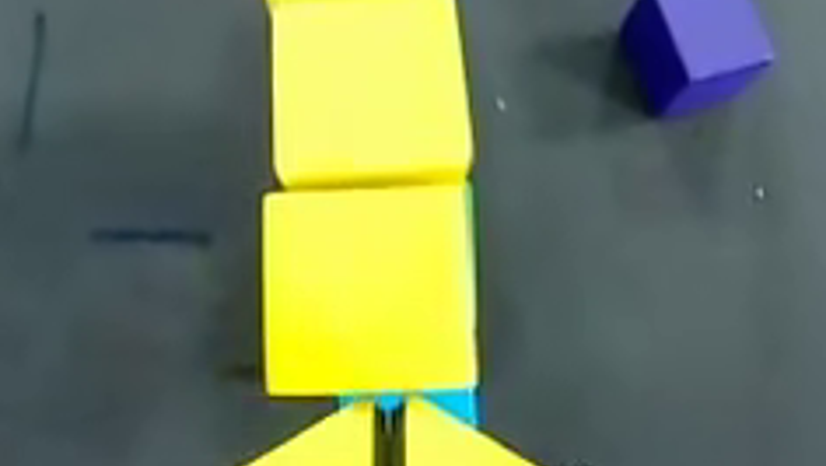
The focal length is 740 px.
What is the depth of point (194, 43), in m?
0.217
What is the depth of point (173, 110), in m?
0.211
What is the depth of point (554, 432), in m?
0.179
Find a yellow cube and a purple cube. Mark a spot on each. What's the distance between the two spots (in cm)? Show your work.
Yellow cube: pixel (365, 268), depth ≈ 10.7 cm
Purple cube: pixel (691, 36), depth ≈ 18.4 cm
Difference in the image plane ≈ 9.5 cm
Depth difference = 18.4 − 10.7 = 7.7 cm
Total distance = √(difference in the image plane² + depth difference²) = √(9.5² + 7.7²) = 12.2 cm
